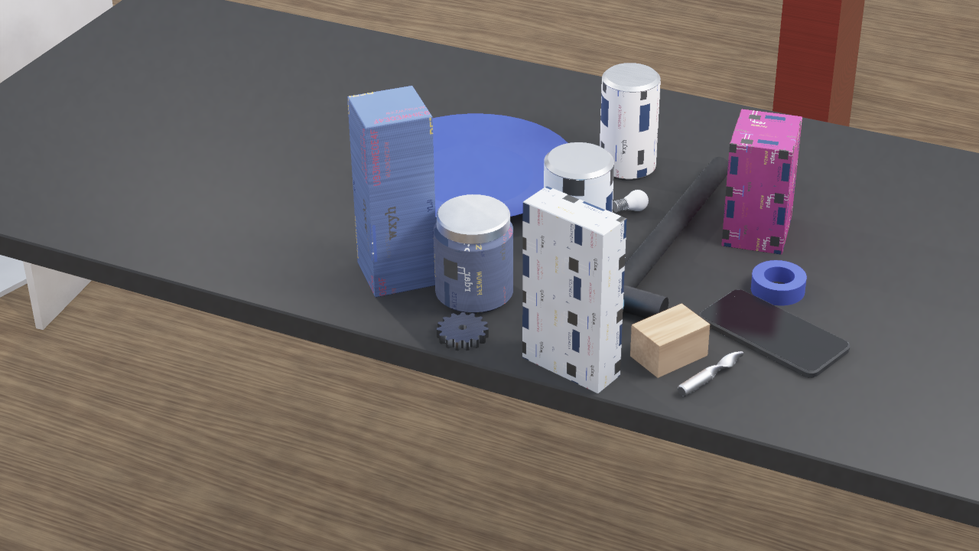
(1) Quick check: how far is the jar at pixel [473, 254] from the box at pixel [761, 180]?
A. 2 ft
B. 1 ft
Solution: B.
(2) What distance separates the jar at pixel [473, 254] from the camera?
A. 3 ft
B. 6 ft
Solution: B.
(3) Estimate depth: the gear at pixel [462, 331].
A. 3 ft
B. 6 ft
Solution: B.
(4) Let me know the depth of the box at pixel [761, 180].
A. 6 ft
B. 3 ft
Solution: A.
